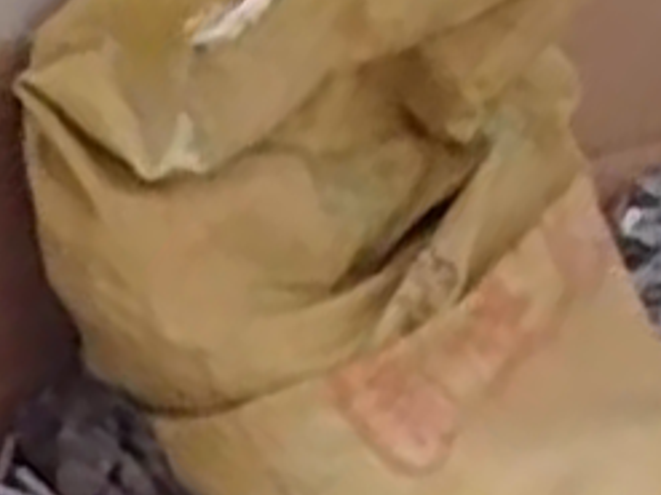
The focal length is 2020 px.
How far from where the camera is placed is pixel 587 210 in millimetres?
1028

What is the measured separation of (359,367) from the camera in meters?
0.840

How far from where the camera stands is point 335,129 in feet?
3.112

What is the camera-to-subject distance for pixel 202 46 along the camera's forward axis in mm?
761

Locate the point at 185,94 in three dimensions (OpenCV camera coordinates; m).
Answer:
(-0.056, -0.059, 0.774)

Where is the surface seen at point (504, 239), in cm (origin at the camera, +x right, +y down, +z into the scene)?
(8.6, -0.4, 100.3)

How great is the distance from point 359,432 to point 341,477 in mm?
20

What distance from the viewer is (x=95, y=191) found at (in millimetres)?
802

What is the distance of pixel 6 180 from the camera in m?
0.872

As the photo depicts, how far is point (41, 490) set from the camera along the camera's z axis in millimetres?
849

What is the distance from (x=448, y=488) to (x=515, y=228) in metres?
0.223

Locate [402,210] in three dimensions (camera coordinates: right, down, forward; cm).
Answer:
(3.3, -1.7, 92.8)

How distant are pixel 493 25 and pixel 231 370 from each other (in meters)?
0.234

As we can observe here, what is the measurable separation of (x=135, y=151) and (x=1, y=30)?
0.111 m

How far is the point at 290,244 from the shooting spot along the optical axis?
88.5cm

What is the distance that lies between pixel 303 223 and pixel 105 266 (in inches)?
4.62

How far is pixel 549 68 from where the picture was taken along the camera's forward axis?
3.600ft
